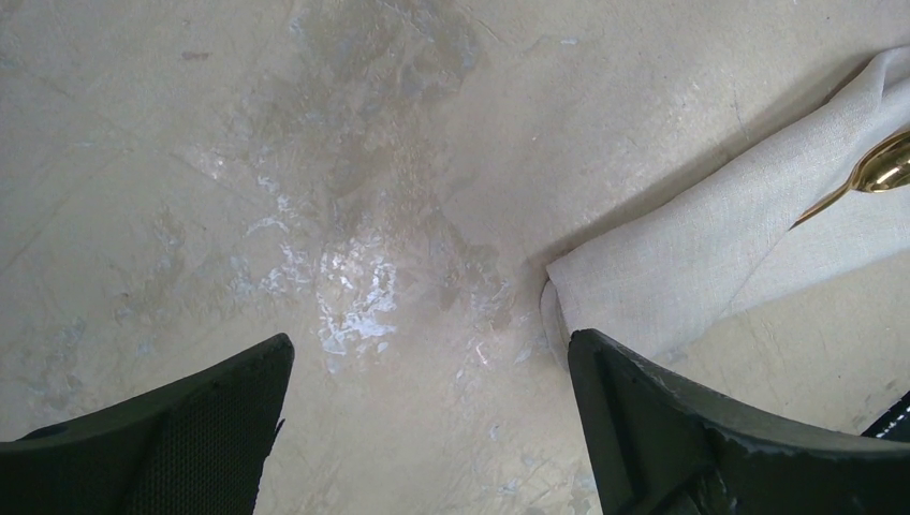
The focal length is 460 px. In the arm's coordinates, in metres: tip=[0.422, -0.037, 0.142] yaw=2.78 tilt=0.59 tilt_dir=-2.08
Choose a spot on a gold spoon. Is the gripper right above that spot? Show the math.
Gold spoon: pixel (880, 174)
Going straight down, the gripper lands at: (425, 251)
Gap right in the picture ≈ 0.280 m
Gap up in the picture ≈ 0.045 m
Picture right, in the arm's axes = (cos(yaw), sin(yaw)) = (cos(2.78), sin(2.78)) = (-0.935, 0.354)
Picture up, in the arm's axes = (-sin(yaw), cos(yaw)) = (-0.354, -0.935)
Move = gap right · picture right + gap up · picture up = 0.280 · (-0.935, 0.354) + 0.045 · (-0.354, -0.935) = (-0.278, 0.057) m
Goal = tip + move = (0.422, -0.037) + (-0.278, 0.057) = (0.144, 0.020) m
Distance to move = √((-0.278)² + 0.057²) = 0.284 m
Lined up (within 0.02 m)? 0.284 ≥ 0.02, so no
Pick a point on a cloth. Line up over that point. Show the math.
Cloth: pixel (709, 256)
Going straight down, the gripper lands at: (425, 251)
Gap right in the picture ≈ 0.164 m
Gap up in the picture ≈ -0.001 m
Picture right, in the arm's axes = (cos(yaw), sin(yaw)) = (cos(2.78), sin(2.78)) = (-0.935, 0.354)
Picture up, in the arm's axes = (-sin(yaw), cos(yaw)) = (-0.354, -0.935)
Move = gap right · picture right + gap up · picture up = 0.164 · (-0.935, 0.354) + (-0.001) · (-0.354, -0.935) = (-0.153, 0.059) m
Goal = tip + move = (0.422, -0.037) + (-0.153, 0.059) = (0.269, 0.022) m
Distance to move = √((-0.153)² + 0.059²) = 0.164 m
Lined up to begin with (within 0.02 m)? 0.164 ≥ 0.02, so no
